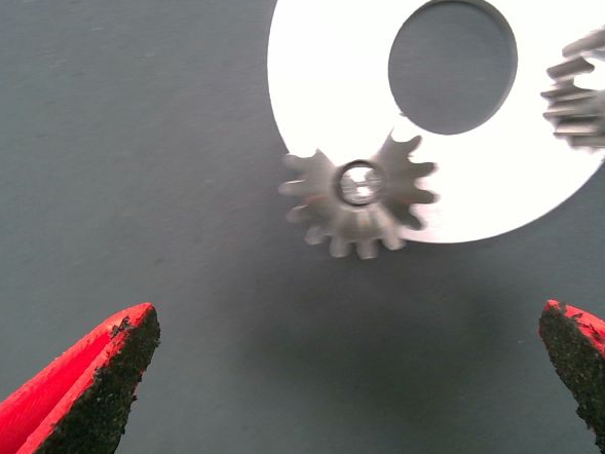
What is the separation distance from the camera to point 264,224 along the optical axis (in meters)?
0.172

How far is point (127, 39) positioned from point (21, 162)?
7.4cm

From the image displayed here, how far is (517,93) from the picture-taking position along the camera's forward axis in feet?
0.475

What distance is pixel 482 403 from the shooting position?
0.594ft

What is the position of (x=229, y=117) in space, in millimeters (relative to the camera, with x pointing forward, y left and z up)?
(163, 30, 45)

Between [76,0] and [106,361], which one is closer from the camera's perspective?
[106,361]

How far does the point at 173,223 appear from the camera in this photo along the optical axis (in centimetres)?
17.6

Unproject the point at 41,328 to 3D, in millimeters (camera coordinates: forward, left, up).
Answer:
(194, 125, -48)

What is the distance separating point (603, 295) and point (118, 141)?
219 mm

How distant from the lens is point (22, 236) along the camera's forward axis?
0.606ft

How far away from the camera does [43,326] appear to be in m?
0.194

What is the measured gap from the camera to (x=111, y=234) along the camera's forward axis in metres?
0.180

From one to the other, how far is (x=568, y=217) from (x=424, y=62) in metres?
0.087

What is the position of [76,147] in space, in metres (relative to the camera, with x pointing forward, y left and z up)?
(0.173, 0.098, 0.035)

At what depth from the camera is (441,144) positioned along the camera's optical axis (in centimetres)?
15.0

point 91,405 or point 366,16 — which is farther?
point 366,16

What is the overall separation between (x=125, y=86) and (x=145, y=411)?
155 millimetres

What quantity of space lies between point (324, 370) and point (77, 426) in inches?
5.14

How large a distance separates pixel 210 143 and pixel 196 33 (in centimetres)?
4.4

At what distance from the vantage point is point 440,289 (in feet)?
0.557

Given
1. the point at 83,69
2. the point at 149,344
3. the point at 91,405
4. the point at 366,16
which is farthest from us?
the point at 83,69

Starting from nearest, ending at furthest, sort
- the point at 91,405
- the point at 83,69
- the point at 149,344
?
the point at 91,405 → the point at 149,344 → the point at 83,69
